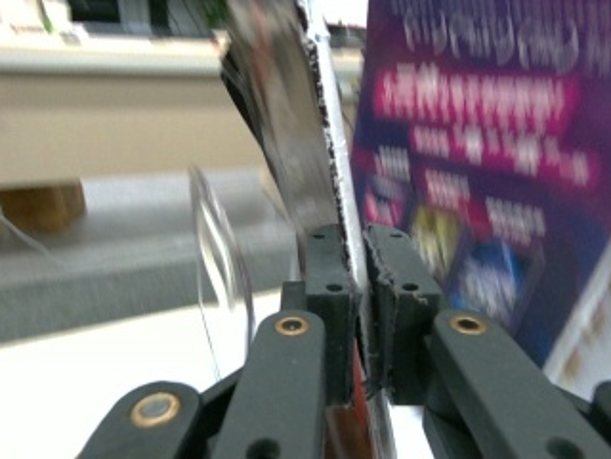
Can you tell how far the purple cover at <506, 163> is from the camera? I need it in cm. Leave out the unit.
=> 21.1
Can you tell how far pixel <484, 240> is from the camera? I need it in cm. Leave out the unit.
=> 22.8
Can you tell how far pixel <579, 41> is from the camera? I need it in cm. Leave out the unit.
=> 17.3
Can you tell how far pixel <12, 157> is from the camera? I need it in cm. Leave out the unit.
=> 127.1
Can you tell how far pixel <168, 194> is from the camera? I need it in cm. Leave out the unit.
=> 209.0
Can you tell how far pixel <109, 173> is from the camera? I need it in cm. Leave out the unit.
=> 139.9
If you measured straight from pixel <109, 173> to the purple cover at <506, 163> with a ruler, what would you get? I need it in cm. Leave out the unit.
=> 141.6
